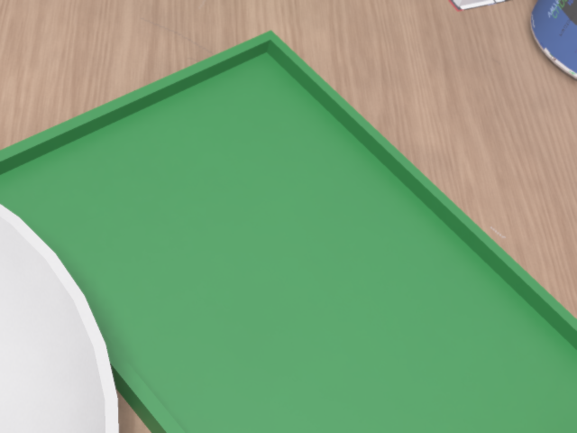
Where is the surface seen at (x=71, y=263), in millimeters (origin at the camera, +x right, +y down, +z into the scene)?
(-69, 15, 278)

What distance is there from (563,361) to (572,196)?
3.24 inches

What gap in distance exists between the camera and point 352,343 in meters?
0.29

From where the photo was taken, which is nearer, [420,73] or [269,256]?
[269,256]

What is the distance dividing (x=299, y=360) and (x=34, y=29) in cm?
16.8

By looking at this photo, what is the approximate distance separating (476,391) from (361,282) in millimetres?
52

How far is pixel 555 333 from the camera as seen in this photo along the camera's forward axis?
0.31 m

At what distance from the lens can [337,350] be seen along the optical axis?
11.13 inches

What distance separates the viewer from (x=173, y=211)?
299mm

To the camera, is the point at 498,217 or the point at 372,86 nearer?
the point at 498,217

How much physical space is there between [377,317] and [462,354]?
31mm

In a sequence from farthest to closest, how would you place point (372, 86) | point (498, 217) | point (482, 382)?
1. point (372, 86)
2. point (498, 217)
3. point (482, 382)

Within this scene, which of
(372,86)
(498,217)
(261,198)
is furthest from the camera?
(372,86)

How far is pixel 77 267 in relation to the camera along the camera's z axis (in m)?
0.28

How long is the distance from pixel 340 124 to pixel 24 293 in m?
0.15

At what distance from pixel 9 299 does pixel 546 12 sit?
0.28m

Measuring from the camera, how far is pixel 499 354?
0.975 ft

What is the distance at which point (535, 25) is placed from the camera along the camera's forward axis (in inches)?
16.01

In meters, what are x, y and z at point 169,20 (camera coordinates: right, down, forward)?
(-0.049, -0.081, 0.360)

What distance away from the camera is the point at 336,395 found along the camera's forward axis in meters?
0.27

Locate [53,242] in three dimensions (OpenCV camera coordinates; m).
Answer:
(-0.076, 0.008, 0.281)

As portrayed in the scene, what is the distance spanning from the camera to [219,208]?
1.001ft
